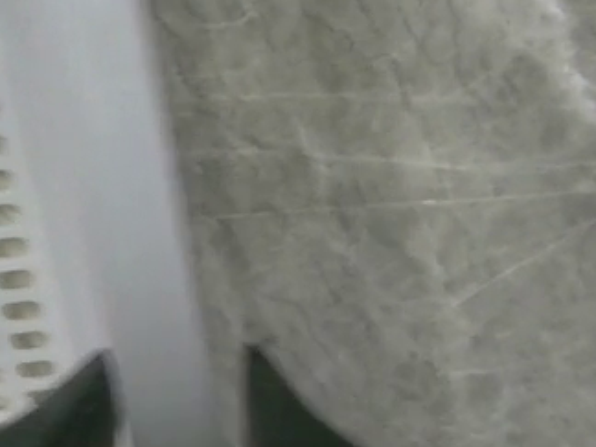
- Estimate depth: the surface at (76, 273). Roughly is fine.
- 202 mm
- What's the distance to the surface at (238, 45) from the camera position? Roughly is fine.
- 191 mm
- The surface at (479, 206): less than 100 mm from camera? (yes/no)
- no
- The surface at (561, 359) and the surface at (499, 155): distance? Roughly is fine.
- 68 mm
